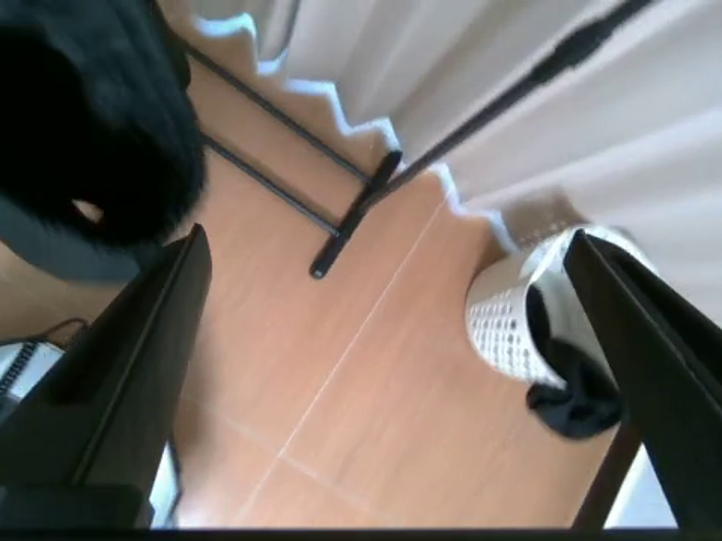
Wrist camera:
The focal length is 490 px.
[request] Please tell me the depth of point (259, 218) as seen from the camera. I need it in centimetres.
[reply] 122.9 cm.
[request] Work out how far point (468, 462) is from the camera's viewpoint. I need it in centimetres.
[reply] 132.5 cm.
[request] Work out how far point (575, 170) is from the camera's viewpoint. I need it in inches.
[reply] 38.7 in.
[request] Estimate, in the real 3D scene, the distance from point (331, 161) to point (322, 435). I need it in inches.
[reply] 27.7 in.
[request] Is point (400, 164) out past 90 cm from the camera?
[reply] Yes.
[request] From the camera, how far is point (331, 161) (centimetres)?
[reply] 130.0 cm.
